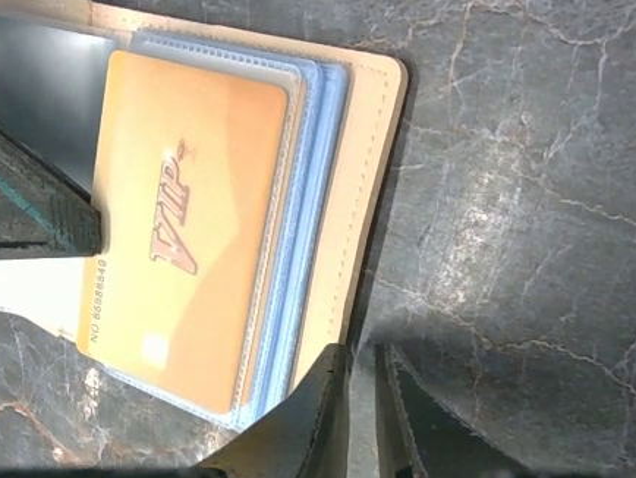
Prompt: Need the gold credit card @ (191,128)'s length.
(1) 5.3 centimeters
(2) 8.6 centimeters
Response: 2

